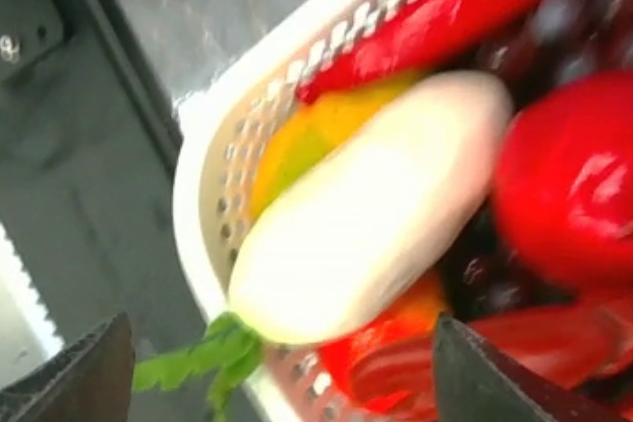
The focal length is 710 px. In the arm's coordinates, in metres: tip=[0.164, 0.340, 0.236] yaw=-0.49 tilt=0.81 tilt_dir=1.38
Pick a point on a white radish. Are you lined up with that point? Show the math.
White radish: pixel (368, 220)
Going straight down, the gripper lands at: (368, 267)
Offset right in the picture ~ 0.000 m
Offset up in the picture ~ 0.016 m
Picture right, in the arm's axes = (cos(yaw), sin(yaw)) = (cos(-0.49), sin(-0.49)) = (0.882, -0.471)
Picture up, in the arm's axes = (-sin(yaw), cos(yaw)) = (0.471, 0.882)
Move = offset right * picture right + offset up * picture up = 0.000 * (0.882, -0.471) + 0.016 * (0.471, 0.882) = (0.008, 0.014) m
New position = tip + move = (0.164, 0.340) + (0.008, 0.014) = (0.172, 0.354) m
Distance to move = sqrt(0.008**2 + 0.014**2) = 0.016 m
Lined up (within 0.02 m)? 0.016 < 0.02, so yes
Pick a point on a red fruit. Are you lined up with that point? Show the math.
Red fruit: pixel (621, 143)
Going straight down, the gripper lands at: (368, 267)
Offset right in the picture ~ 0.078 m
Offset up in the picture ~ 0.041 m
Picture right, in the arm's axes = (cos(yaw), sin(yaw)) = (cos(-0.49), sin(-0.49)) = (0.882, -0.471)
Picture up, in the arm's axes = (-sin(yaw), cos(yaw)) = (0.471, 0.882)
Move = offset right * picture right + offset up * picture up = 0.078 * (0.882, -0.471) + 0.041 * (0.471, 0.882) = (0.088, -0.001) m
New position = tip + move = (0.164, 0.340) + (0.088, -0.001) = (0.252, 0.339) m
Distance to move = sqrt(0.088**2 + (-0.001)**2) = 0.088 m
Lined up (within 0.02 m)? 0.088 >= 0.02, so no
